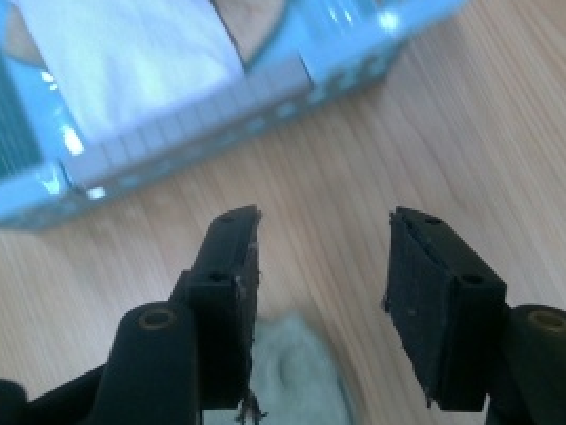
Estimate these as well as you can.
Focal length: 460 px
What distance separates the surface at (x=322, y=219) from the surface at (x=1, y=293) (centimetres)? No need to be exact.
16 centimeters
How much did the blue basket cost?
Can't tell from the photo.
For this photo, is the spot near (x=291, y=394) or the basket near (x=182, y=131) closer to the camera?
the basket
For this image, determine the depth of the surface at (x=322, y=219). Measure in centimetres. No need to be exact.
22 centimeters
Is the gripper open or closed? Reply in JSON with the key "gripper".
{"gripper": "open"}
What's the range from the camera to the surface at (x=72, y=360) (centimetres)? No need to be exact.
21 centimeters
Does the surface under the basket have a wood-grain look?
Yes, it does.
